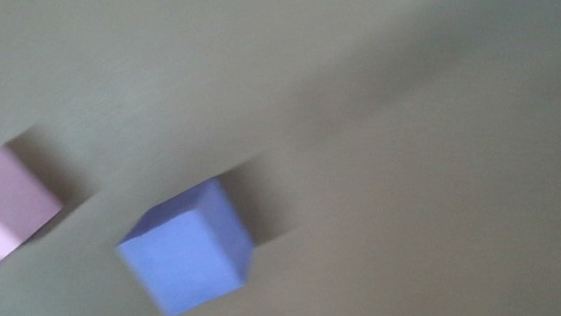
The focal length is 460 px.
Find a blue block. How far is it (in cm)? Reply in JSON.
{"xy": [189, 248], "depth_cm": 28.8}
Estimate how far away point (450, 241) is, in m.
0.339
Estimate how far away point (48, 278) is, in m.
0.372
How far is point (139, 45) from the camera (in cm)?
30.3
